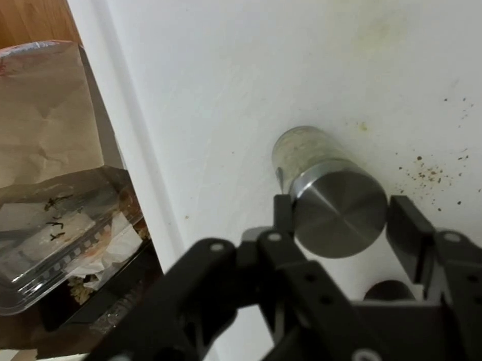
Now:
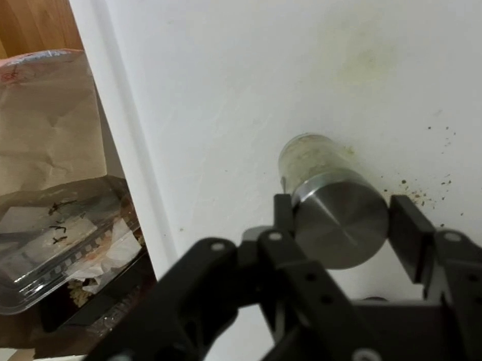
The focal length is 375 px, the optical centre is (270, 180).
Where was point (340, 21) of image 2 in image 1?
out of view
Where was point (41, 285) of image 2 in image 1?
[40, 284]
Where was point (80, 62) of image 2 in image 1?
[70, 52]
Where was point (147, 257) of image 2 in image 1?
[150, 249]
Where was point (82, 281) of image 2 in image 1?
[82, 278]
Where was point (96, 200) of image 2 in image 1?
[94, 194]
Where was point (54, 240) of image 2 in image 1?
[51, 237]
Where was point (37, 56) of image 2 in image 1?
[24, 48]
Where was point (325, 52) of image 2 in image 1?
[335, 21]
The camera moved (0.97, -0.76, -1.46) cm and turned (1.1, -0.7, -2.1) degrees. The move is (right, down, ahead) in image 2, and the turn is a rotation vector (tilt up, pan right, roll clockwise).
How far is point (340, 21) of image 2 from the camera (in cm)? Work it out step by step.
Match in image 1: out of view, so can't triangulate
Depth by eye: about 23.6 cm
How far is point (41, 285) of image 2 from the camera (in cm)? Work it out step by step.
Match in image 1: (40, 284)
Lens distortion: small
Corrected for the turn = (40, 284) rotated by (-1.1, 0.7, 2.1) degrees = (41, 283)
Parallax in y = 283 - 285 = -2 px, too small to triangulate
Depth by eye: about 47.6 cm
